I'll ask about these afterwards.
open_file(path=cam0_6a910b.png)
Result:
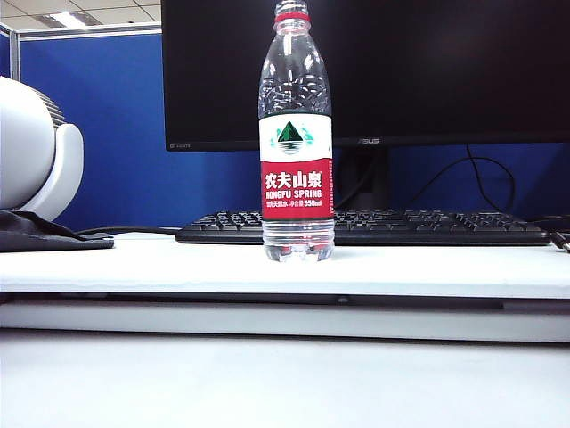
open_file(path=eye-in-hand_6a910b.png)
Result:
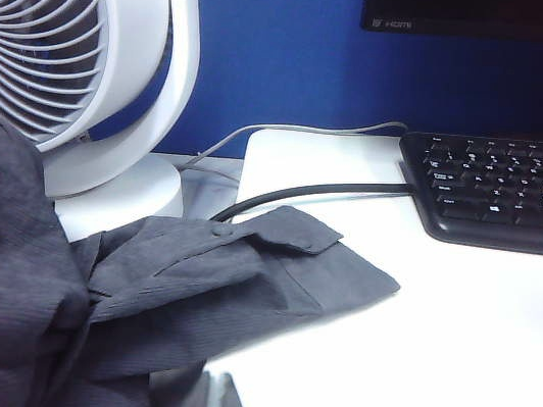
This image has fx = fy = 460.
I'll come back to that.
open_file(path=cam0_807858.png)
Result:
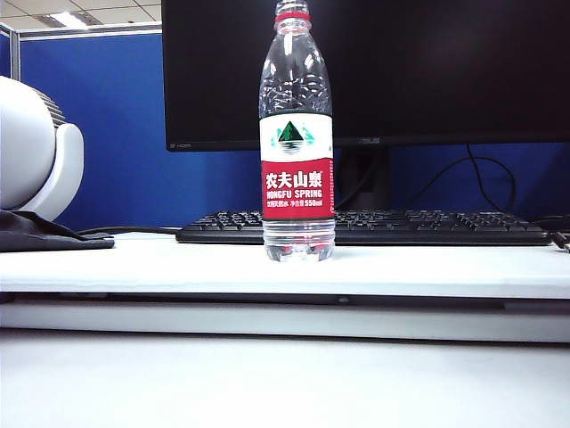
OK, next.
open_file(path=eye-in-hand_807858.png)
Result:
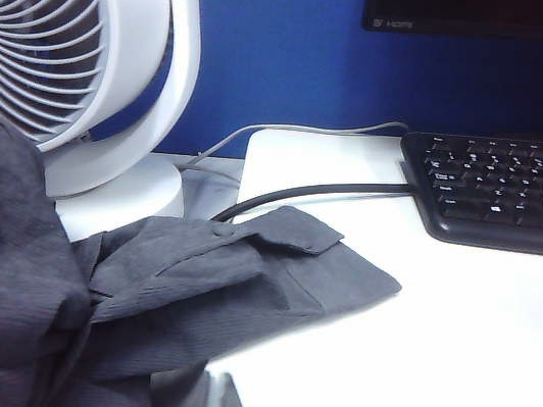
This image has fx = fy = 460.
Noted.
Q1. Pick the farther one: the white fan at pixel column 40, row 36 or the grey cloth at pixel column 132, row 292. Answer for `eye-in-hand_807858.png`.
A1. The white fan.

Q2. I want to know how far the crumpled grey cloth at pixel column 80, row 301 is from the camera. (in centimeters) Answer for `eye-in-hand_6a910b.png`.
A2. Around 17.8 centimeters.

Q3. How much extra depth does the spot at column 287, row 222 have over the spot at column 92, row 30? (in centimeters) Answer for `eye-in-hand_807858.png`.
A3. Around 6.9 centimeters.

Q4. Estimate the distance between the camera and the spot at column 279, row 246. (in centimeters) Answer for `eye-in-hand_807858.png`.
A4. Around 28.0 centimeters.

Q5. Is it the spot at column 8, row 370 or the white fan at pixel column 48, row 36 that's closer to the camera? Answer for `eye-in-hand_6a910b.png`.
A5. The spot at column 8, row 370.

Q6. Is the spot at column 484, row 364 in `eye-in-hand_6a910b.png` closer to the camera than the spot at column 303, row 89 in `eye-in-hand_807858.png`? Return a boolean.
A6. True

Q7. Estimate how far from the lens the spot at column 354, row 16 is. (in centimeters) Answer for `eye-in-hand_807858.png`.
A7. Around 50.0 centimeters.

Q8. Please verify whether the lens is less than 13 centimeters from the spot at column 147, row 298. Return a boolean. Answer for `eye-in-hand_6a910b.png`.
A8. False

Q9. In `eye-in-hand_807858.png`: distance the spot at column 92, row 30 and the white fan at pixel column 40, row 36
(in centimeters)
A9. Around 3.2 centimeters.

